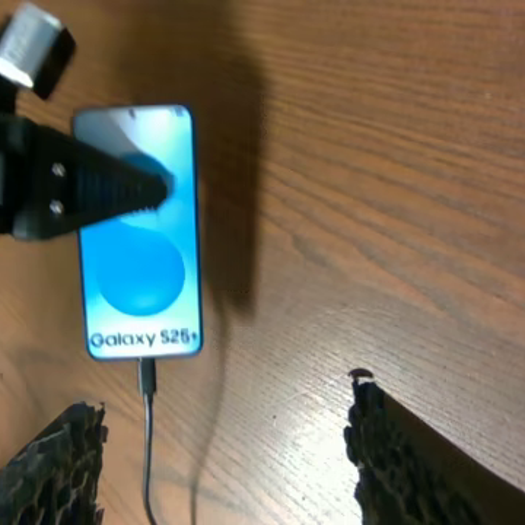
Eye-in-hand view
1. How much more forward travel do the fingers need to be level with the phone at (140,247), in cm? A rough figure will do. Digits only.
19
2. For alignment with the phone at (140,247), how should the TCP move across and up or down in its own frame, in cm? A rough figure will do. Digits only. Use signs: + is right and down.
-4, 4
